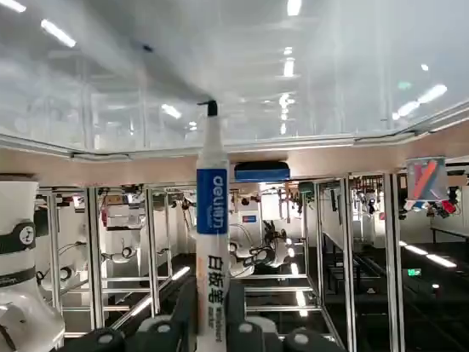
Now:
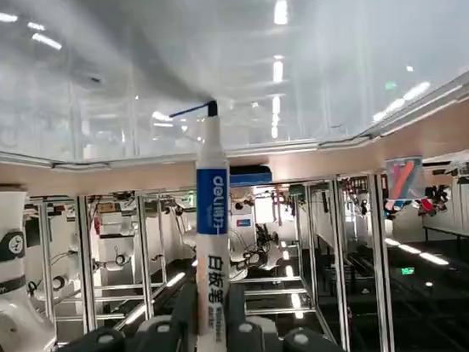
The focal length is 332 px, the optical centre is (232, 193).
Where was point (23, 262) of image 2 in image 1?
[33, 253]
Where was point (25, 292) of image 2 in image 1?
[34, 283]
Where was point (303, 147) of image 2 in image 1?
[337, 142]
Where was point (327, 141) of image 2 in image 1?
[365, 136]
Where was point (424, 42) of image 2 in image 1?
out of view
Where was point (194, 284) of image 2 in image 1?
on the gripper
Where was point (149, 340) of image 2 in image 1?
on the gripper
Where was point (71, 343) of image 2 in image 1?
on the gripper
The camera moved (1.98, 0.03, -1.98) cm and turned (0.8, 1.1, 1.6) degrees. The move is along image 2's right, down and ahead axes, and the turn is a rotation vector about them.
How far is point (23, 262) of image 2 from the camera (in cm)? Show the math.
In image 1: (33, 253)
Lens distortion: small
Without the rotation = (33, 253) rotated by (-0.8, -1.1, -1.6) degrees = (26, 264)
Parallax in x = 26 - 23 = 3 px, too small to triangulate
Depth by eye ≈ 70.2 cm
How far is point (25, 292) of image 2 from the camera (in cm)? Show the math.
In image 1: (34, 283)
Lens distortion: small
Without the rotation = (34, 283) rotated by (-0.8, -1.1, -1.6) degrees = (27, 295)
Parallax in y = 295 - 292 = 3 px, too small to triangulate
Depth by eye ≈ 70.7 cm
